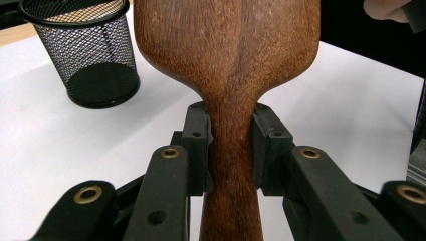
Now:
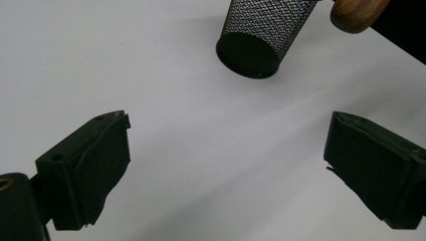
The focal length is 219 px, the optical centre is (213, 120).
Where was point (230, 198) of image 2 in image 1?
out of view
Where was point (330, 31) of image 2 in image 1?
hidden
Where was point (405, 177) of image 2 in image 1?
on the gripper
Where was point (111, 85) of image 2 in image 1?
out of view
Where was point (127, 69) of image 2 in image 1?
out of view
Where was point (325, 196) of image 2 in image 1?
hidden
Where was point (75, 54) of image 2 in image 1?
out of view
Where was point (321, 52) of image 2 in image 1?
hidden
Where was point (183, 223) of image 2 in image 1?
out of view
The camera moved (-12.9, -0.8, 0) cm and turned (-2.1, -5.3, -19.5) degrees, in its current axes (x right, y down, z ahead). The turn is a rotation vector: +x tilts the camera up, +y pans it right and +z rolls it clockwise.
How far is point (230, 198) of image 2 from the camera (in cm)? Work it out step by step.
Same point in image 1: out of view, so can't triangulate
Depth ~ 16.5 cm
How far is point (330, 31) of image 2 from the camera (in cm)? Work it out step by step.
Same point in image 1: hidden, so can't triangulate
Depth ~ 37.9 cm
